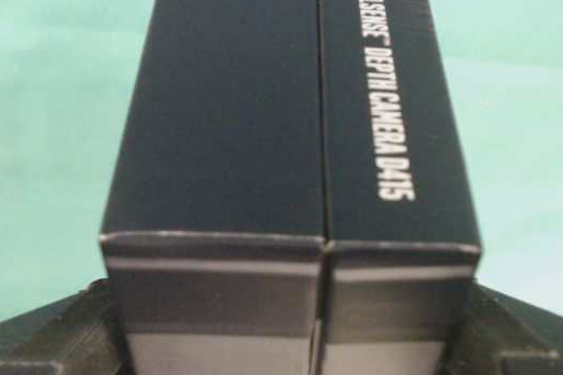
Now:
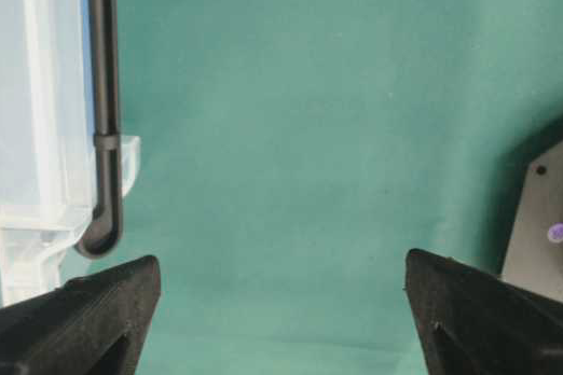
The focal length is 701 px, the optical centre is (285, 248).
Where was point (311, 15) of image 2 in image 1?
out of view
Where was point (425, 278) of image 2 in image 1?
on the gripper
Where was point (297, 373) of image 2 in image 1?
out of view
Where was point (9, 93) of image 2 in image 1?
out of view
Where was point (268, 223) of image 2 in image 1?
out of view
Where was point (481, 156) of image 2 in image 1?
out of view
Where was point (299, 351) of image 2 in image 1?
out of view
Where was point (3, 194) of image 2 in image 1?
out of view
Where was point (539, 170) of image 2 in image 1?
out of view
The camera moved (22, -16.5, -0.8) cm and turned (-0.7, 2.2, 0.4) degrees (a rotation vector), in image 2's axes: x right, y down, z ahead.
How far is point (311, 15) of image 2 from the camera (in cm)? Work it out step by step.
In image 1: out of view, so can't triangulate
Depth: about 33.6 cm
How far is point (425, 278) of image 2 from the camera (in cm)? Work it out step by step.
In image 1: it moves with the camera, so can't triangulate
Depth: about 14.8 cm
